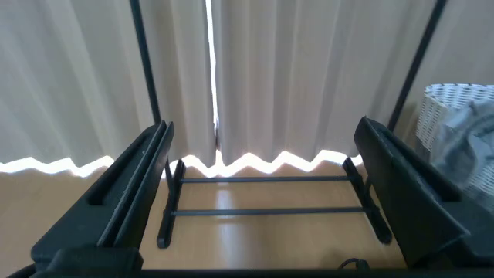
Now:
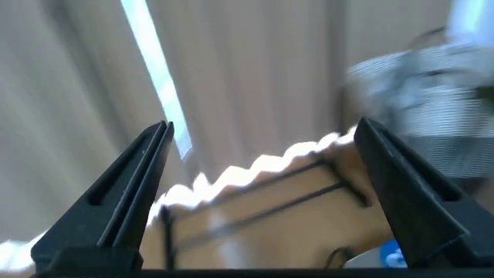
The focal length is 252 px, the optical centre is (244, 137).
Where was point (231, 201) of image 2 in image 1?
[245, 185]
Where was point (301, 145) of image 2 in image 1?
[336, 153]
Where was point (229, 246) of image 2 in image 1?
[229, 230]
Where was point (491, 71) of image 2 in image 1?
out of view
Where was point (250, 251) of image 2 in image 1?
[248, 243]
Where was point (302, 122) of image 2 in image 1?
[346, 129]
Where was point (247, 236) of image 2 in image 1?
[249, 227]
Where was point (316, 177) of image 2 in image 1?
[341, 192]
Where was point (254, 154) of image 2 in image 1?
[284, 146]
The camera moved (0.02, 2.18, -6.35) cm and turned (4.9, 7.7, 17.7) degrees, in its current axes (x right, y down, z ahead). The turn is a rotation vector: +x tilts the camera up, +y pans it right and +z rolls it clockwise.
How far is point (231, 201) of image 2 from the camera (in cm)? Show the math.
In image 1: (245, 185)
Lens distortion: small
With the camera's turn undone = (245, 185) rotated by (-4.9, -7.7, -17.7) degrees = (230, 210)
Shift in y = 210 - 201 = 9 px, too small to triangulate
Depth by eye ≈ 105.7 cm
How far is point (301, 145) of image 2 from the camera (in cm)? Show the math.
In image 1: (336, 153)
Lens distortion: small
With the camera's turn undone = (336, 153) rotated by (-4.9, -7.7, -17.7) degrees = (304, 151)
Shift in y = 151 - 145 = 6 px, too small to triangulate
Depth by eye ≈ 124.0 cm
